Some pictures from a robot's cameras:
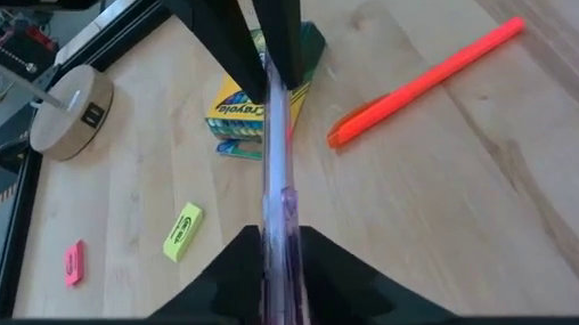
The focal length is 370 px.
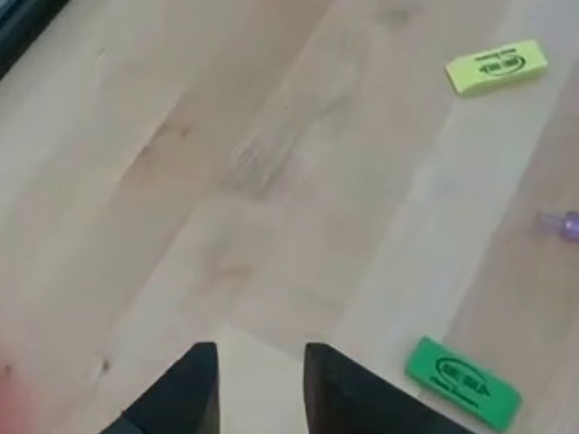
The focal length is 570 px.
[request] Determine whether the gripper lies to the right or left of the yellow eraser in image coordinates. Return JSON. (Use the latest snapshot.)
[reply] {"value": "left"}
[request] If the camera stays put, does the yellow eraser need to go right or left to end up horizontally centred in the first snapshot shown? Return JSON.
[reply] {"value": "right"}
